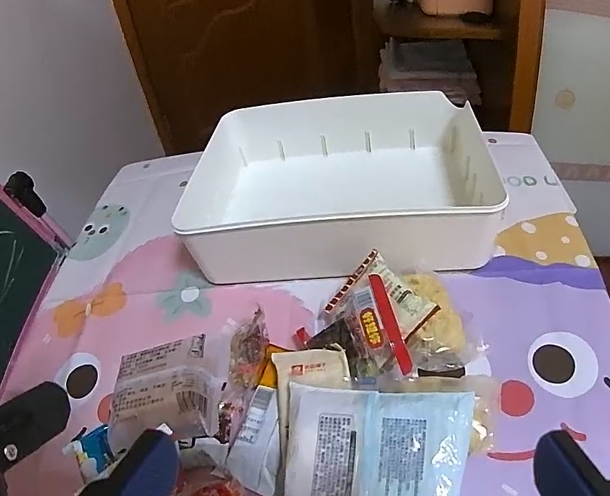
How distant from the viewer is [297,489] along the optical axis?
262 mm

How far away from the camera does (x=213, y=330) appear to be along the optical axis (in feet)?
1.39

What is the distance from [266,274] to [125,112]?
137.8 centimetres

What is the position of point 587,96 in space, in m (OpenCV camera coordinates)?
(0.652, -0.386, 0.860)

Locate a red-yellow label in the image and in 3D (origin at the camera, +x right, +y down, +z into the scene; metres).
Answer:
(391, 314), at (0.065, 0.051, 0.331)

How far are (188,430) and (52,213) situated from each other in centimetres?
107.9

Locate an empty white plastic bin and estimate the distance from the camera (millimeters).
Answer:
[340,235], 391 millimeters

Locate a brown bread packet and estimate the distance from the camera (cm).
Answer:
(165, 387), 32.2 cm

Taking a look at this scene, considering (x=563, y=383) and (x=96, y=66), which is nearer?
(x=563, y=383)

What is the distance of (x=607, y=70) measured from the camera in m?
0.80

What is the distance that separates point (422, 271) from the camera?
1.372 feet

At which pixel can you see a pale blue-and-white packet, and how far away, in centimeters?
[375, 489], 24.5 centimeters

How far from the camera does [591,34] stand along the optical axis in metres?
0.75

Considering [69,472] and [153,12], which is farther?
[153,12]

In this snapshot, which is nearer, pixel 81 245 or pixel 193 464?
pixel 193 464

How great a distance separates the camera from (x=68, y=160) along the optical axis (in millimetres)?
1213

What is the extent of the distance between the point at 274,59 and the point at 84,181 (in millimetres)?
790

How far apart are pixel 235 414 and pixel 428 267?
224 mm

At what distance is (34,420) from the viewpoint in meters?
0.12

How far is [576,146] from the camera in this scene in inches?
37.71

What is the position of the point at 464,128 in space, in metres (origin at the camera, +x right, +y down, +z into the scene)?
(0.191, -0.152, 0.510)
